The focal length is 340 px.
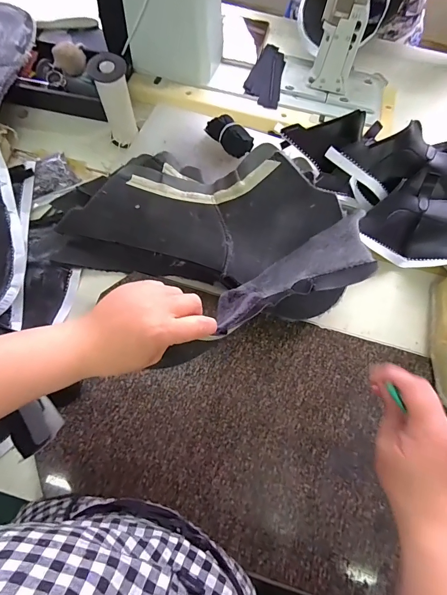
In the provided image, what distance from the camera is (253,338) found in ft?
1.75

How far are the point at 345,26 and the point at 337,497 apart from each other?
76.7 centimetres

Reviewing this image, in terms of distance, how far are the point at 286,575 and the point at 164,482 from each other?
193mm

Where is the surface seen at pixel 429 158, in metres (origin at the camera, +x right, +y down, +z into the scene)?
(0.357, -0.242, 0.597)

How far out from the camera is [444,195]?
595mm

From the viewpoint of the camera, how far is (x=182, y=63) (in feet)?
2.34

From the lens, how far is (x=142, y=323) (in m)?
0.28

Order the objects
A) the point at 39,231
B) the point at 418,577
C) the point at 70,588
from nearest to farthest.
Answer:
the point at 70,588 → the point at 418,577 → the point at 39,231

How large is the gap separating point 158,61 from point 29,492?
810mm

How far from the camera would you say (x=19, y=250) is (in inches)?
21.07

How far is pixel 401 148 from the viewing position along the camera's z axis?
560 millimetres

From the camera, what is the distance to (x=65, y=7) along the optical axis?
944 mm

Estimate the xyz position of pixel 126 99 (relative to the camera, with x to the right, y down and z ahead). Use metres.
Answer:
(-0.167, -0.341, 0.591)

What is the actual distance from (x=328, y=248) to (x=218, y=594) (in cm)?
35.7

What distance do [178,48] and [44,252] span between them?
1.591 feet

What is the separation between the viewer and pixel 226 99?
0.69m

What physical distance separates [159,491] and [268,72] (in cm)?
79.9

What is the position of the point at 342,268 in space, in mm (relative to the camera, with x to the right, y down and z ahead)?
(135, -33, 390)

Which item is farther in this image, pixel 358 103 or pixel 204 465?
pixel 358 103

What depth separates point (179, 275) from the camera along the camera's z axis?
55.5 centimetres

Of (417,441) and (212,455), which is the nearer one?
(417,441)

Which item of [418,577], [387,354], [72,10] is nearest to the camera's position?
[418,577]

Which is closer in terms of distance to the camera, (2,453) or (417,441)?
(417,441)
